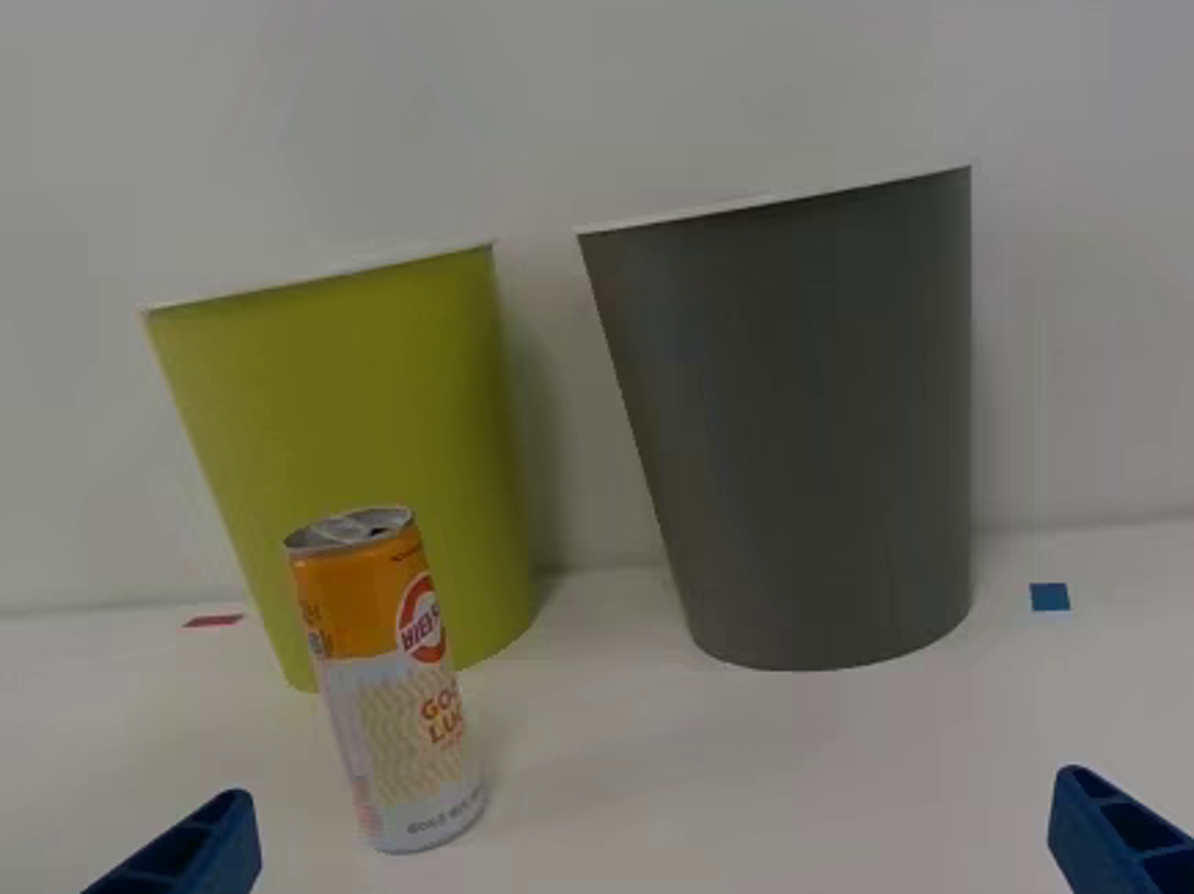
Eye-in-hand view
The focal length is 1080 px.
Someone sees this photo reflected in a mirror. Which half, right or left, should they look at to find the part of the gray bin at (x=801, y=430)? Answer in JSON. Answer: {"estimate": "left"}
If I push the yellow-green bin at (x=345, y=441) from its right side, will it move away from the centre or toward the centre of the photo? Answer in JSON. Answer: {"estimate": "away from the centre"}
